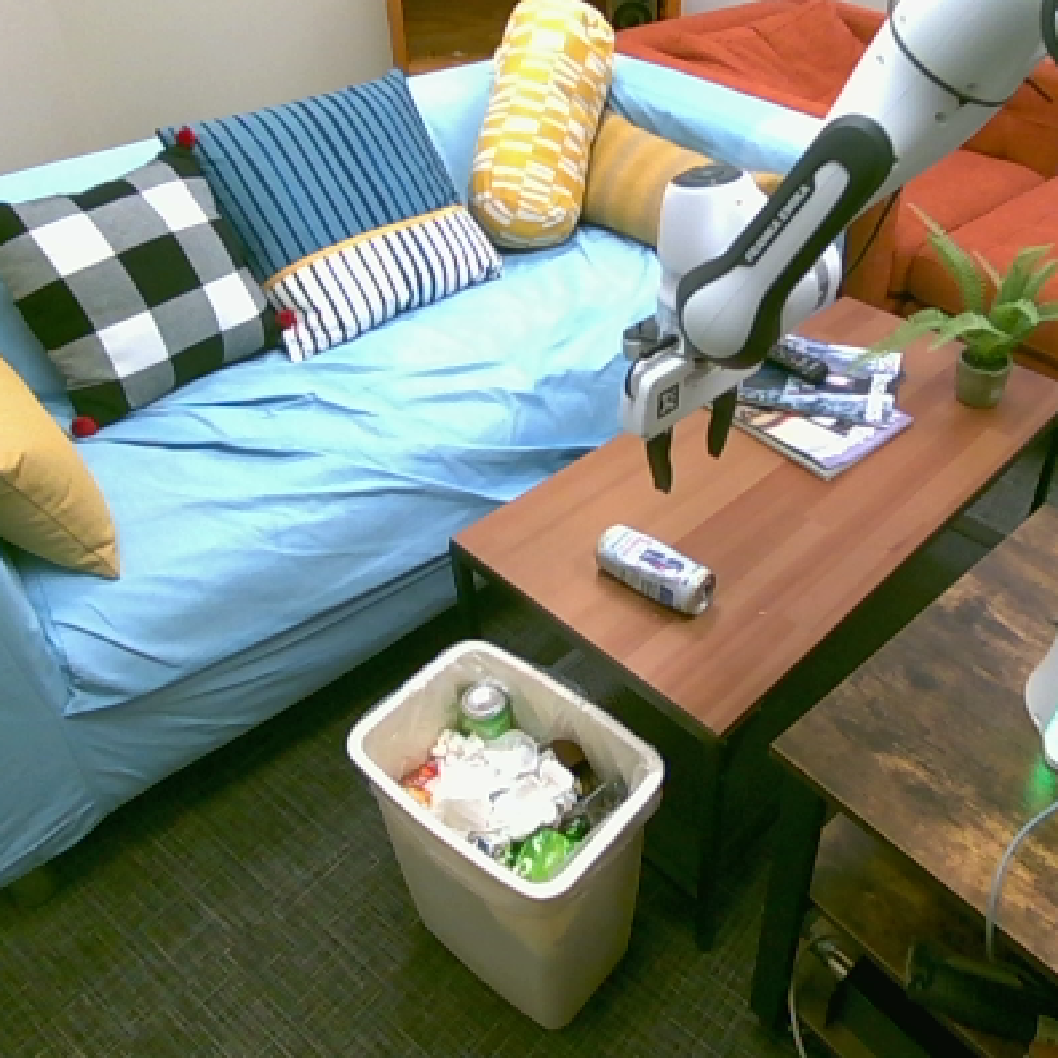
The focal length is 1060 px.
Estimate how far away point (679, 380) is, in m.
1.06
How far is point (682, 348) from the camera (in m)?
1.04
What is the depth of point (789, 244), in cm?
83.7
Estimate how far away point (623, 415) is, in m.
1.05
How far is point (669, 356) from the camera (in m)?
1.05
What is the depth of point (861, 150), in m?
0.78
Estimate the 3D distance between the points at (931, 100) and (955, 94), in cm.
1.7
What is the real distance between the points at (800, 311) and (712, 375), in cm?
19.0
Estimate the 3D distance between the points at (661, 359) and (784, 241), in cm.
24.0
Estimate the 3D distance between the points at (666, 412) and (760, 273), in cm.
24.3
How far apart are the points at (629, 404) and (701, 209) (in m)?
0.21
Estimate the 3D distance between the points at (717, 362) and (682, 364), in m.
0.14
